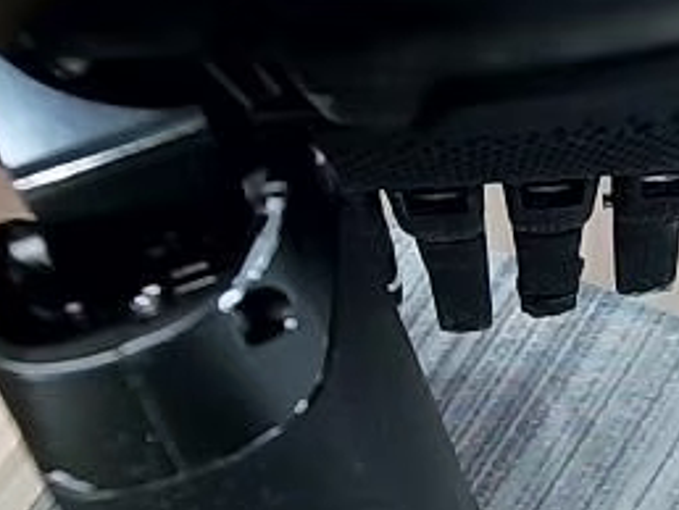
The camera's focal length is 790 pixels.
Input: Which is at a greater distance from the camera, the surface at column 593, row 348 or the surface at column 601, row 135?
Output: The surface at column 593, row 348
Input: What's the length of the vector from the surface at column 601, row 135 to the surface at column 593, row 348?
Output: 511 mm
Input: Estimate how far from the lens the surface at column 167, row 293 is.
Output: 106 mm
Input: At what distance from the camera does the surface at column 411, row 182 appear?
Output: 108 mm
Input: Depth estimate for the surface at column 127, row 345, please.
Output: 104 mm
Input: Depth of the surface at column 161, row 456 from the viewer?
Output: 109 mm
